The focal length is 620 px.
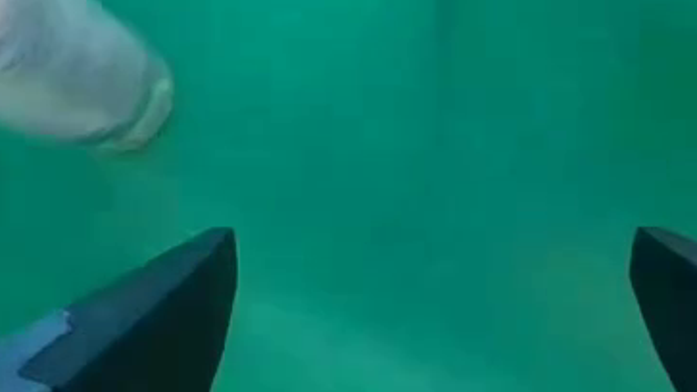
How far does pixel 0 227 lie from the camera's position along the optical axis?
12.36 inches

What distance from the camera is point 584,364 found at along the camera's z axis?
30.2 cm

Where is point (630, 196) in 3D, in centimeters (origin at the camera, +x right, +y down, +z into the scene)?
(14.2, 0.0, 30.5)

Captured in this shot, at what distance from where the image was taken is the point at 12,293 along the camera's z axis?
31.1 cm

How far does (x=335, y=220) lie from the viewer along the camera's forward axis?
30.9 cm

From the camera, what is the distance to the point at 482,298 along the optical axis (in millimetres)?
305

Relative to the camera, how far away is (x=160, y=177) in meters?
0.313

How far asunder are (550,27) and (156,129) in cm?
20.3

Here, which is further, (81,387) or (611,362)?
(611,362)

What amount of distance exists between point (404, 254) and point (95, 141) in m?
0.150

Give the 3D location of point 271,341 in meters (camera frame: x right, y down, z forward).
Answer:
(-0.036, 0.069, 0.307)

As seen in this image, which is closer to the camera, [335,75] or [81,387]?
[81,387]

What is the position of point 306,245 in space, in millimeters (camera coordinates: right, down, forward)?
(-20, 23, 309)

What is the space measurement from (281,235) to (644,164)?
0.185 meters

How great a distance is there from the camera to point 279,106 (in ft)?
1.028

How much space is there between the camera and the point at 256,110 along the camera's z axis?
0.314 meters

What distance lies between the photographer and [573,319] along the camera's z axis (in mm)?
303

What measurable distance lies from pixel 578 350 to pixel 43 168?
27.7cm

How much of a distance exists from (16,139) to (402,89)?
0.192 meters

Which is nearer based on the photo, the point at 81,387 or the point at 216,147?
the point at 81,387

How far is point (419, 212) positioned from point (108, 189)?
0.153m
